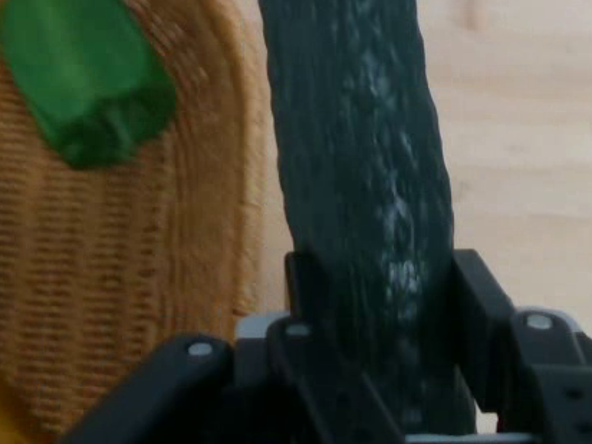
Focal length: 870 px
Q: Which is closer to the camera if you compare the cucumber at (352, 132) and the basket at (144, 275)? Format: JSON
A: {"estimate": "cucumber"}
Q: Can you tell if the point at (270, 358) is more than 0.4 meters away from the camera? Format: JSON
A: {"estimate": false}
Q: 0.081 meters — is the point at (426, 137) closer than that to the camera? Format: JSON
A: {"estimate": false}
